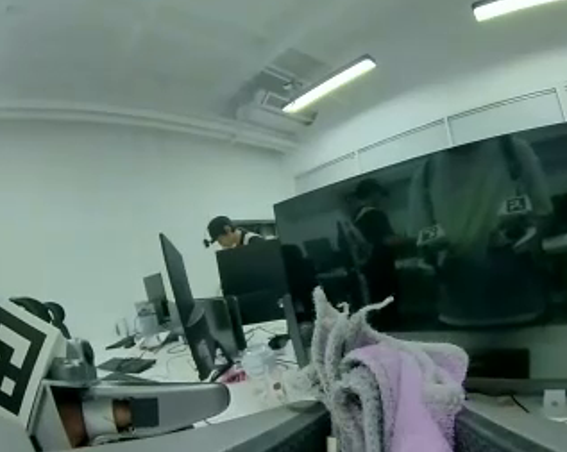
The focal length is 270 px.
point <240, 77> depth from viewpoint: 3.46 m
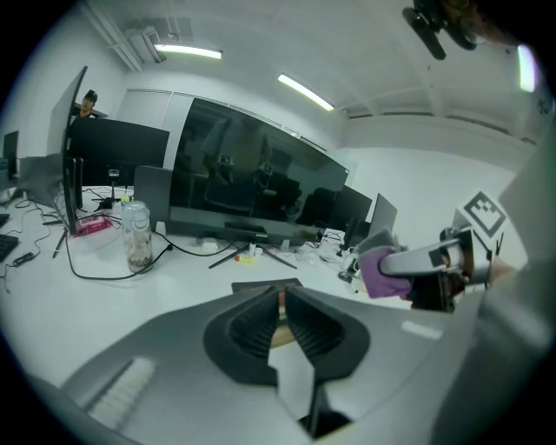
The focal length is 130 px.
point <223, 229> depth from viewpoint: 0.41 m
